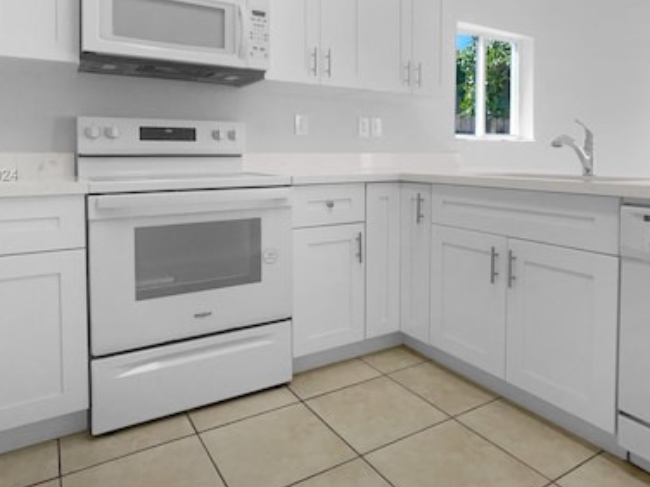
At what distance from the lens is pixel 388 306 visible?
2.56 metres

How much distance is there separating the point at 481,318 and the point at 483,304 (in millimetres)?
61

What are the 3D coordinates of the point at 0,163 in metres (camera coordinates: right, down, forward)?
(-1.35, -0.35, 2.12)

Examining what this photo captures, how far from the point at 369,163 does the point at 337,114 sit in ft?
1.23

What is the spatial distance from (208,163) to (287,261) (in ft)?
2.36

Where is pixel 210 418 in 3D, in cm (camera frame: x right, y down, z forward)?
(-43, 65, 203)

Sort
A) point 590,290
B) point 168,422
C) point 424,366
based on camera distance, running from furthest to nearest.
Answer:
point 424,366 → point 168,422 → point 590,290

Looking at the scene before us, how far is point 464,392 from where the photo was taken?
86.1 inches

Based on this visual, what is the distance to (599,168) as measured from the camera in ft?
15.0

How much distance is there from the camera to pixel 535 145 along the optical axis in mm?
3908

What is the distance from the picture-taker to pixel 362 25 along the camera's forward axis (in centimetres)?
258

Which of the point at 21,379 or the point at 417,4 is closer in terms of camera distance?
the point at 21,379

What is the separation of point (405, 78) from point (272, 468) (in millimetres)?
2093

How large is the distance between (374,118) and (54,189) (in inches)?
76.5

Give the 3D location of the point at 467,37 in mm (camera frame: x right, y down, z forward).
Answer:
(1130, -1637, 3663)

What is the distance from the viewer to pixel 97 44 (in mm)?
1865

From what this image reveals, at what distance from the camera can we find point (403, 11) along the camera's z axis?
270cm

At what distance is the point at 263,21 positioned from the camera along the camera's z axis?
7.08 ft

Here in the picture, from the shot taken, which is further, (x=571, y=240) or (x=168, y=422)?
(x=168, y=422)

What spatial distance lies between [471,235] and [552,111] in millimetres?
2542

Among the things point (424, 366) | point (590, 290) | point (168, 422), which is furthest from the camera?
point (424, 366)

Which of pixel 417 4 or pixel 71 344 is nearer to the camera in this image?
pixel 71 344

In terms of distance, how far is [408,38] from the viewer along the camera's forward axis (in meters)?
2.75
